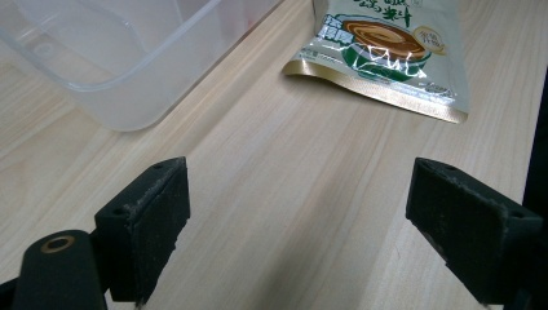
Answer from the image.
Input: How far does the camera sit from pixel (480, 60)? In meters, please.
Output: Somewhere near 0.204 meters.
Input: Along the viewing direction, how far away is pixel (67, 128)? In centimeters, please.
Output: I'd say 16.8 centimeters.
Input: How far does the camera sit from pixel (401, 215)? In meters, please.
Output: Somewhere near 0.150 meters.
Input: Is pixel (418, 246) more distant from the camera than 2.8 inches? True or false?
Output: True.
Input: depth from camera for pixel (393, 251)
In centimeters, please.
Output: 14.1 centimeters from the camera.
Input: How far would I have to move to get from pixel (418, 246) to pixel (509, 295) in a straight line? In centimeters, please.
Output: Close to 8.6 centimeters.
